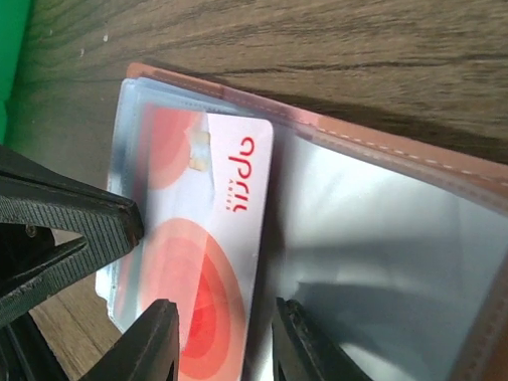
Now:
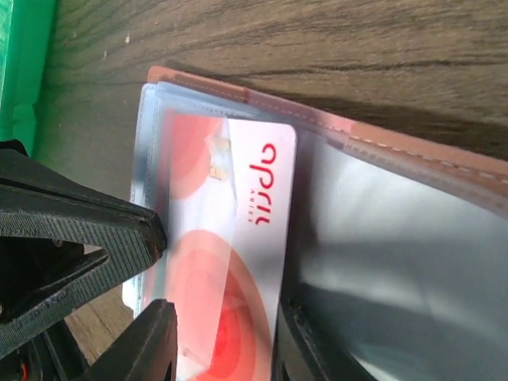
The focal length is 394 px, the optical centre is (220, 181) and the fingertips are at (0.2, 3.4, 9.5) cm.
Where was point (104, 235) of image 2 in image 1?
[83, 222]
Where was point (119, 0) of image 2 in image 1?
out of view
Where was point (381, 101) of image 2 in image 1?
[341, 97]
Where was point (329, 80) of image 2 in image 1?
[296, 79]
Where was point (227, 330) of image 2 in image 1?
[203, 312]
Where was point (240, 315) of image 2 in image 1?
[216, 298]
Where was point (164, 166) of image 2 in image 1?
[143, 158]
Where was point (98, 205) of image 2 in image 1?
[77, 193]
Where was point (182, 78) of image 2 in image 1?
[161, 75]
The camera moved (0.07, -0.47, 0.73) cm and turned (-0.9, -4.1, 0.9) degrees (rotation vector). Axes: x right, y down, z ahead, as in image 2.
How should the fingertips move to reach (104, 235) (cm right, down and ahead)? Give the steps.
Same point in image 1: (83, 222)
Lens distortion: small
Without the rotation = (83, 222) rotated by (0.9, 4.1, -0.9) degrees = (115, 217)
Parallax in y = 217 - 235 = -18 px
Pixels from centre = 217 - 181 = 36 px
Depth = (focal length · move down - pixels from centre · move ahead) / parallax = (394 · (-0.47) - 36 · 0.73) / (-18) = (-185.18 - 26.28) / (-18) = -211.46 / (-18) = 11.7 cm
Right of the camera = (x - centre x) · depth / focal length = (104 - 220) · 11.7 / 394 = -3.4 cm
Down from the camera = (y - centre y) · depth / focal length = (235 - 181) · 11.7 / 394 = 1.6 cm
Offset = (right, down, depth) - fingertips = (-3.4, 1.6, 11.7) - (0.2, 3.4, 9.5) = (-3.6, -1.8, 2.2) cm
Between the fingers? no
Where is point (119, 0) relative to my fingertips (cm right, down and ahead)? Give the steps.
Same point in image 1: out of view, so can't triangulate
Depth by eye ≈ 20.0 cm
Right of the camera = (x - centre x) · depth / focal length = (119 - 220) · 20.0 / 394 = -5.1 cm
Down from the camera = (y - centre y) · depth / focal length = (0 - 181) · 20.0 / 394 = -9.2 cm
Offset = (right, down, depth) - fingertips = (-5.1, -9.2, 20.0) - (0.2, 3.4, 9.5) = (-5.3, -12.6, 10.5) cm
Between the fingers? no
